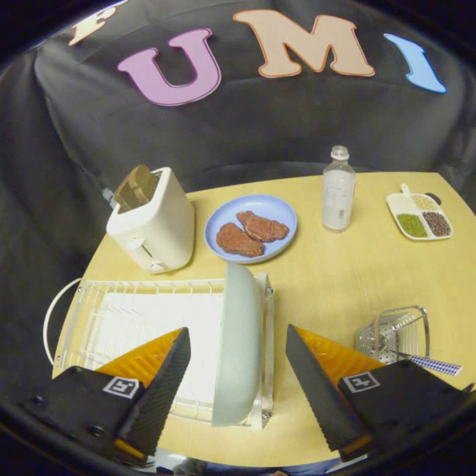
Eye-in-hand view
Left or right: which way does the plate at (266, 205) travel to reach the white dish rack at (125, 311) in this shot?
left
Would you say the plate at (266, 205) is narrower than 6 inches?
No.
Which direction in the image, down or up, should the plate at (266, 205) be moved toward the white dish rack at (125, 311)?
down
